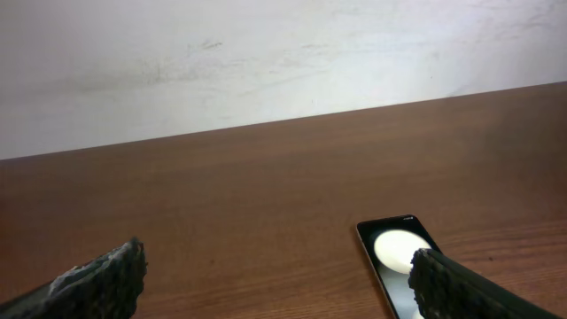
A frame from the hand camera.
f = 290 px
Can you see whether pixel (339,264) or pixel (500,206) is farther from the camera? Tell me briefly.

The more distant is pixel (500,206).

Say whether pixel (65,189) is located less than 0.3 m from the camera that shot this.

No

Between pixel (65,189) and pixel (245,246), what's the distance? Use m. Tell me briefly.

Roughly 0.354 m in a straight line.

How far is pixel (459,13) from where the picture was taken? Use m. Tell me briefly.

The depth is 0.555 m.

What is the distance between the camera and pixel (176,269)? Use m. Tell me briefly.

Estimated at 0.307 m.

Next: pixel (283,167) or pixel (245,246), which is closer to the camera? Tell me briefly.

Pixel (245,246) is nearer the lens.

